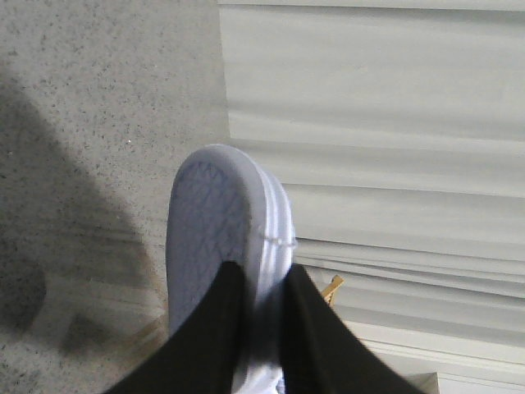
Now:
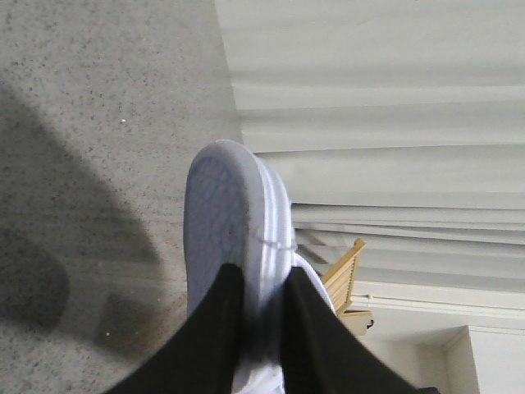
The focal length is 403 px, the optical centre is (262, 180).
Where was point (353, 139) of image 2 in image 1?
[340, 177]
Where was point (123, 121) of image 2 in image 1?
[129, 141]
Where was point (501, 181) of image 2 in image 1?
[477, 231]
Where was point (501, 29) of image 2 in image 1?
[485, 88]
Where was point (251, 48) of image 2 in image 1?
[250, 81]
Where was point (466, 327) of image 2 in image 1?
[435, 374]
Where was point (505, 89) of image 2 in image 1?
[485, 144]
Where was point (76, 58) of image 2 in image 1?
[96, 80]
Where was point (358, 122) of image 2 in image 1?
[346, 162]
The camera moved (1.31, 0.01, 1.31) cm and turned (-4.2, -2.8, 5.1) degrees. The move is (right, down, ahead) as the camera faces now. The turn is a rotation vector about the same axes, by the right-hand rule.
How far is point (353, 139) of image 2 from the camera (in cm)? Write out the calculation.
Match in image 1: (340, 177)
Lens distortion: small
Without the rotation = (340, 177) rotated by (4.2, 2.8, -5.1) degrees = (359, 139)
Shift in x = 359 - 353 = 6 px, too small to triangulate
Depth ≈ 76.7 cm
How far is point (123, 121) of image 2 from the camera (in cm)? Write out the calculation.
Match in image 1: (129, 141)
Lens distortion: small
Without the rotation = (129, 141) rotated by (4.2, 2.8, -5.1) degrees = (145, 123)
Shift in x = 145 - 123 = 22 px
Pixels from centre = 145 - 262 = -117 px
Depth = (focal length × move right - pixels from centre × move ahead) / shift = (403 × 1.31 - (-117) × 1.31) / 22 = (527.93 - (-153.27)) / 22 = 681.2 / 22 = 31.0 cm
